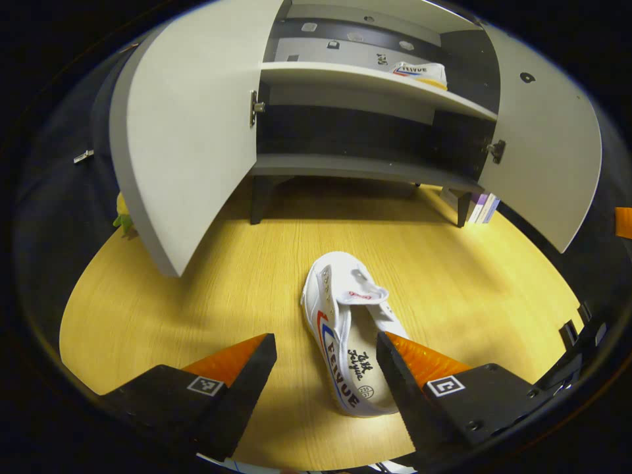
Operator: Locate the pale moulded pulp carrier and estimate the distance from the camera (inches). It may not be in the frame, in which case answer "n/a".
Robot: n/a
Operator: Tell me how far into the scene the surface at (444, 374) sits, measured from the camera. Report lengths in inches. Digits only.
Robot: 2.7
Operator: Of the surface at (436, 365) and the surface at (343, 126), which is a longer way from the camera?
Robot: surface at (343, 126)
Operator: Give the depth of the cabinet at (365, 118) relative to the camera. Report lengths in inches. Digits only. It may not be in the frame, in which case answer "n/a".
Robot: 19.2
Operator: What's the distance from my viewpoint to the yellow wooden floor at (220, 289) (inches)? Digits only. It may not be in the frame, in which case answer "n/a".
Robot: 9.7
